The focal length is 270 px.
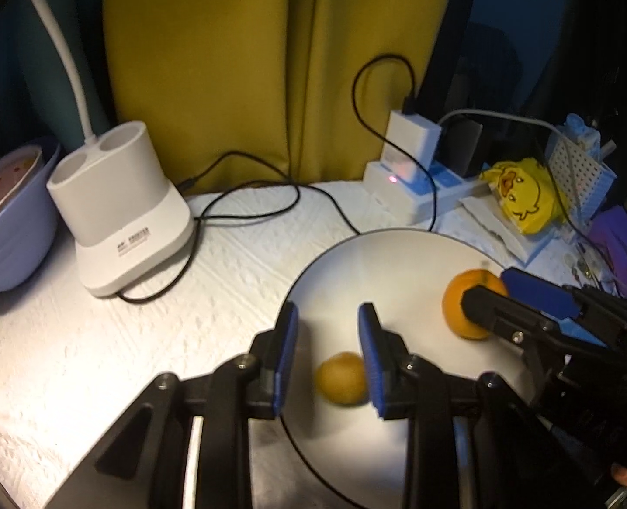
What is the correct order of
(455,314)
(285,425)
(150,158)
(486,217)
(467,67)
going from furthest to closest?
(467,67) → (486,217) → (150,158) → (455,314) → (285,425)

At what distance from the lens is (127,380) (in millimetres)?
112

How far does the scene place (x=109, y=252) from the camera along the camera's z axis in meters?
0.152

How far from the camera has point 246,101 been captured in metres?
0.178

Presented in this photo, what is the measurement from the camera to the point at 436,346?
0.471 ft

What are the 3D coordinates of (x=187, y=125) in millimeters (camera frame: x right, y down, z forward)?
(-103, -102, 180)

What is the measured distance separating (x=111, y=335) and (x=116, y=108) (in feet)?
0.560

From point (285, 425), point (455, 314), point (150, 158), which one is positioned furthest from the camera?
point (150, 158)

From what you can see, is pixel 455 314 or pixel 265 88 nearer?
pixel 455 314

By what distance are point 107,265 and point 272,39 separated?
189 millimetres

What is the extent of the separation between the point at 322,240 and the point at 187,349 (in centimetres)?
12.5

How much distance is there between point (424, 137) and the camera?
7.65 inches

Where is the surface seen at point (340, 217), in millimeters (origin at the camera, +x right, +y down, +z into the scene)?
(23, -31, 226)

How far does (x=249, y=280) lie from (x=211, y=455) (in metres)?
0.131

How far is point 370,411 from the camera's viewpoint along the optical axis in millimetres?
115

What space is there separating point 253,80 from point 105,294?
0.182 m

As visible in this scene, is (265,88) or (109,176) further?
(265,88)

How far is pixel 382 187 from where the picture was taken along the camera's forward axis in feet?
0.789

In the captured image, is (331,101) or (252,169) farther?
(252,169)

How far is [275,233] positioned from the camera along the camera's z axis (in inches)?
8.09

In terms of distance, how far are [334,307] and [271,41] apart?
0.177m

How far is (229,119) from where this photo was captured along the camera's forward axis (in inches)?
7.44

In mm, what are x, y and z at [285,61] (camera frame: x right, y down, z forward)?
(-22, -143, 161)
